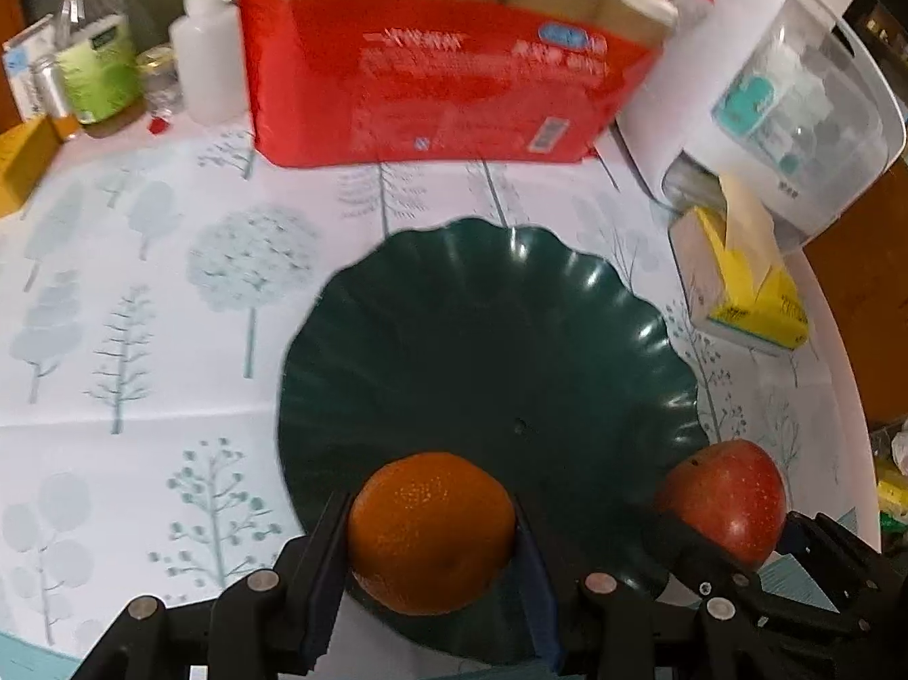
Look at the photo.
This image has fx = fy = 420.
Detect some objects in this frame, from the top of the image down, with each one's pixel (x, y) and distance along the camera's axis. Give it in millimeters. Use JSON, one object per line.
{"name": "yellow tissue box", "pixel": [722, 296], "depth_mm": 245}
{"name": "dark green plate", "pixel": [519, 354], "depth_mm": 234}

